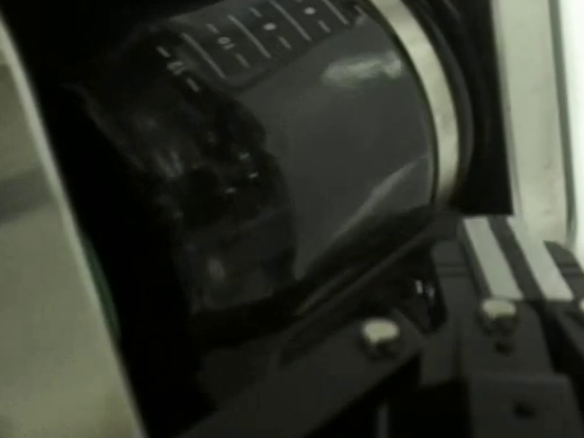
The camera's distance to point (275, 314) is greater than its distance to point (7, 30) by 3.7 inches.
The distance between the camera and point (316, 123) comes out to 10.8 inches.
The direct distance between point (275, 314) and point (316, 123) works out to 2.6 inches.
